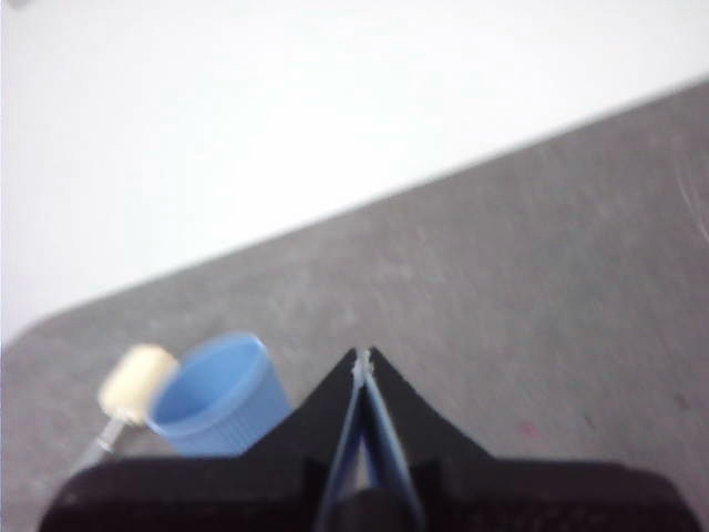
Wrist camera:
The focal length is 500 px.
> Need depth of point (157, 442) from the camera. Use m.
Approx. 0.477 metres.
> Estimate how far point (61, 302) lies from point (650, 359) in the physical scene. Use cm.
Approx. 100.5 centimetres.
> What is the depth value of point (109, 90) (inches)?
Approx. 30.1 inches.
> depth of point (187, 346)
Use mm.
Approx. 631 millimetres.
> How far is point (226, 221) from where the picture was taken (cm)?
Approx. 85.6 centimetres.
